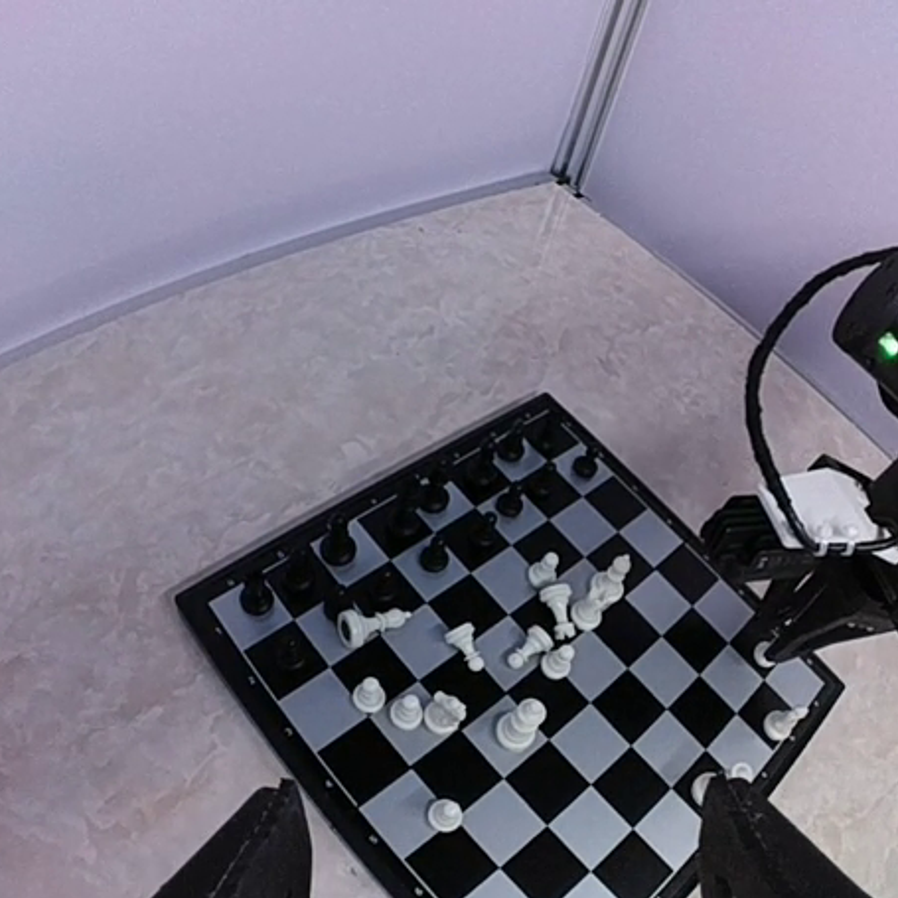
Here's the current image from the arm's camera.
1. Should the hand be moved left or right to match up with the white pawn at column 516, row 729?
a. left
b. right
b
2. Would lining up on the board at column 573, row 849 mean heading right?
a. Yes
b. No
a
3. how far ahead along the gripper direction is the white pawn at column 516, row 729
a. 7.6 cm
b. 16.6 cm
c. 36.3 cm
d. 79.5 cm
b
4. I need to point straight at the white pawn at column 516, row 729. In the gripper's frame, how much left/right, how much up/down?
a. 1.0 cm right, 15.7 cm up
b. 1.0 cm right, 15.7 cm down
b
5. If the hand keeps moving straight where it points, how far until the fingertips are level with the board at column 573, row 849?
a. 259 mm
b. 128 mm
b
